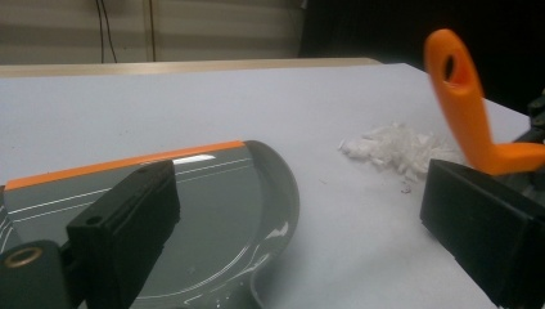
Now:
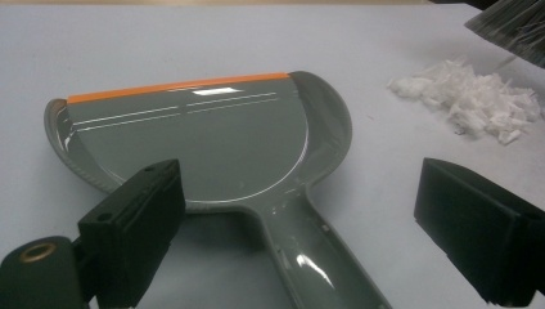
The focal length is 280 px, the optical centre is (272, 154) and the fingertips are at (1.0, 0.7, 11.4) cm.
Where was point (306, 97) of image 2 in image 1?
[262, 165]
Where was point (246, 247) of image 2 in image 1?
out of view
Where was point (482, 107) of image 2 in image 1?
[424, 164]
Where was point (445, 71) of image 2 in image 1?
[391, 132]
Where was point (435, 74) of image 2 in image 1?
[382, 134]
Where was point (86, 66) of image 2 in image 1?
[33, 143]
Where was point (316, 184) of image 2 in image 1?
[263, 269]
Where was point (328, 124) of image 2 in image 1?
[283, 191]
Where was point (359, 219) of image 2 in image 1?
[311, 296]
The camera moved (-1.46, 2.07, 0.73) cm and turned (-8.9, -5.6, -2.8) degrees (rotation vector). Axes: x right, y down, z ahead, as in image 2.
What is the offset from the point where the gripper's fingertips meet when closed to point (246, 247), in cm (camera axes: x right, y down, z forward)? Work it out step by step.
Same point in image 1: out of view, so can't triangulate
Depth by eye ≈ 14.2 cm
Right of the camera = (x − centre x) × depth ÷ focal length = (246 − 272) × 14.2 ÷ 280 = -1.3 cm
Down from the camera = (y − centre y) × depth ÷ focal length = (247 − 154) × 14.2 ÷ 280 = 4.7 cm
Offset = (right, down, depth) − fingertips = (-1.3, 4.7, 14.2) − (1.0, 0.7, 11.4) = (-2.3, 4.0, 2.8) cm
Between the fingers? no
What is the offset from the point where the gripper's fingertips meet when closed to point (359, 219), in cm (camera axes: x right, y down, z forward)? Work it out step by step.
Same point in image 1: (311, 296)
Lens distortion: small
Without the rotation = (311, 296) rotated by (8.9, 5.6, 2.8) degrees = (330, 249)
Parallax in y = 249 − 219 = 30 px
Pixels from centre = 249 − 154 = 95 px
Depth = (focal length × move down − pixels from centre × move ahead) ÷ parallax = (280 × 2.07 − 95 × 0.73) ÷ 30 = (579.6 − 69.35) ÷ 30 = 510.25 ÷ 30 = 17.0 cm
Right of the camera = (x − centre x) × depth ÷ focal length = (359 − 272) × 17.0 ÷ 280 = 5.3 cm
Down from the camera = (y − centre y) × depth ÷ focal length = (219 − 154) × 17.0 ÷ 280 = 3.9 cm
Offset = (right, down, depth) − fingertips = (5.3, 3.9, 17.0) − (1.0, 0.7, 11.4) = (4.3, 3.2, 5.6) cm
Between the fingers? no
